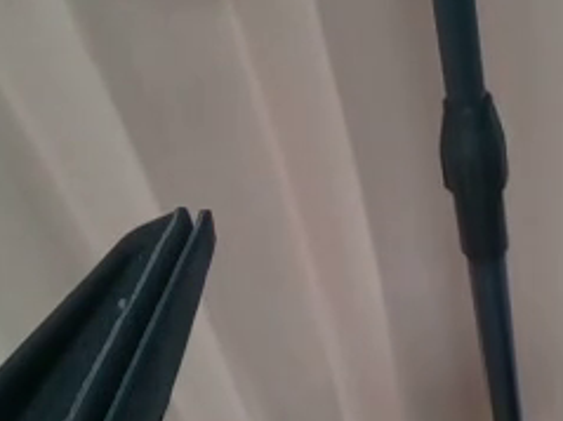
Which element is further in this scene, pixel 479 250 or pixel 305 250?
pixel 305 250

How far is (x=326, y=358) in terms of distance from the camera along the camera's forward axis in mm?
843

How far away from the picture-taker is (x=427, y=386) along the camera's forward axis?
2.754ft

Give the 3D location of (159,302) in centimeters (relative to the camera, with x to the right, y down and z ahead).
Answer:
(-2.0, 1.6, 13.6)

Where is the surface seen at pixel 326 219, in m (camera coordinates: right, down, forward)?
(0.040, 0.009, 0.705)

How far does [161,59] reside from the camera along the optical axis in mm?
633

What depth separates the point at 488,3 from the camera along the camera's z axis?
2.019 feet

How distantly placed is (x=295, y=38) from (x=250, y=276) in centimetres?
26.4

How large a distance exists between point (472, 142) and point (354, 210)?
314 millimetres

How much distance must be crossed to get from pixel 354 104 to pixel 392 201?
0.355 ft

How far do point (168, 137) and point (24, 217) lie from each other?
188 mm

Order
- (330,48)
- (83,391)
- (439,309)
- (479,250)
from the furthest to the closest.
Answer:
(439,309)
(330,48)
(479,250)
(83,391)

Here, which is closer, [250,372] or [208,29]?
[208,29]

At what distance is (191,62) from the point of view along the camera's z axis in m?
0.64

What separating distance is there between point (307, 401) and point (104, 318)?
789mm

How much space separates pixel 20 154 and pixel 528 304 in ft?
1.67

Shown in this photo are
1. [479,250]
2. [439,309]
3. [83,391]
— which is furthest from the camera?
[439,309]

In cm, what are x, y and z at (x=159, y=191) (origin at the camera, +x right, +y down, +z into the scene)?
(-10.1, -1.5, 68.5)

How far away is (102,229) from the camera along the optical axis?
763 mm

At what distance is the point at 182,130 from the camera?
66.9cm

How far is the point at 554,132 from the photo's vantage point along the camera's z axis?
2.130 feet

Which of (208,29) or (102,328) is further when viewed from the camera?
(208,29)

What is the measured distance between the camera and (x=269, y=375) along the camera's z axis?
842mm
